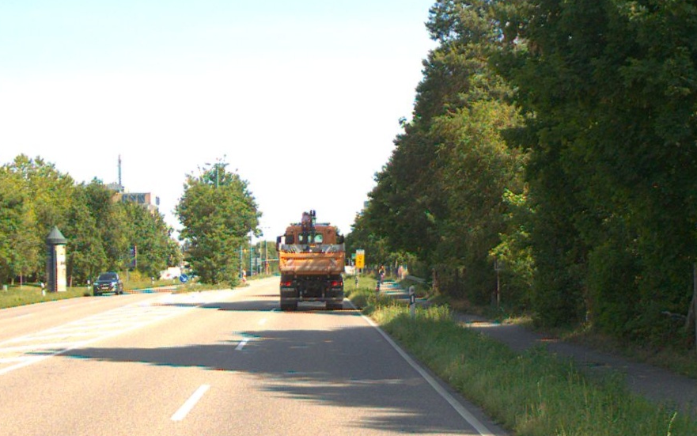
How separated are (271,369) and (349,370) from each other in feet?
3.84

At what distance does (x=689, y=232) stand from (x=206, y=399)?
1065 cm

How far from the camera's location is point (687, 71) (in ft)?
56.6

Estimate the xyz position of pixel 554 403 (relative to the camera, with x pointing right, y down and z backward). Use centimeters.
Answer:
(193, 166, -1195)

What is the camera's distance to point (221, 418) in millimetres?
13033

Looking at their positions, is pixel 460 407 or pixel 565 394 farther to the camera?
pixel 460 407

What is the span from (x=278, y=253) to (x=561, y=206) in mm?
18783

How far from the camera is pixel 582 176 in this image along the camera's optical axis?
24287 mm

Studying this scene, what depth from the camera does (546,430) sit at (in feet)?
35.4

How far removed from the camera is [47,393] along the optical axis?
15.6 metres

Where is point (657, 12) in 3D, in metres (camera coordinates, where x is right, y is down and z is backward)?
(4.21, -2.66, -17.54)

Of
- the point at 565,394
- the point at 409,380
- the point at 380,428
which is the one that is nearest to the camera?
the point at 380,428

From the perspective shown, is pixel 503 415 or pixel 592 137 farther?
pixel 592 137

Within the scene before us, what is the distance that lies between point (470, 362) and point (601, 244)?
9.43m

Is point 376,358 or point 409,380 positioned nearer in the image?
point 409,380

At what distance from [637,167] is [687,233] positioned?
8.30ft

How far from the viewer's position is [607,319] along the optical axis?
24.9 metres

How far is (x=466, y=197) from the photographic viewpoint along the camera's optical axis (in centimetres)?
4495

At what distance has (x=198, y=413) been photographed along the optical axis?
1336 cm

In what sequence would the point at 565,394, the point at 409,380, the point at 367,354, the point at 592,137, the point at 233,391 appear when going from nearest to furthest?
the point at 565,394, the point at 233,391, the point at 409,380, the point at 592,137, the point at 367,354

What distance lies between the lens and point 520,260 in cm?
3854

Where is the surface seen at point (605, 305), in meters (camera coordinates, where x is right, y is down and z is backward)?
(5.22, 1.70, -25.91)

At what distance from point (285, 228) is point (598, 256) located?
1129 inches
